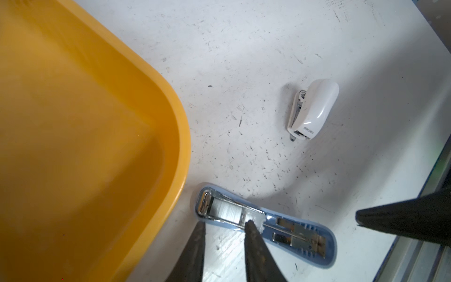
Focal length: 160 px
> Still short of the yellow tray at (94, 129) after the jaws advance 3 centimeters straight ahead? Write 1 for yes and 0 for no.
1
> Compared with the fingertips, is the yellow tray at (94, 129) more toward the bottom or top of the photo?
top
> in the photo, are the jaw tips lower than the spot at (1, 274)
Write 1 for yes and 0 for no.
0
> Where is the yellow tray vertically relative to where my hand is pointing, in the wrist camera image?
3.6 centimeters up
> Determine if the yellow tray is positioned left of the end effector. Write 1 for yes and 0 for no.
1
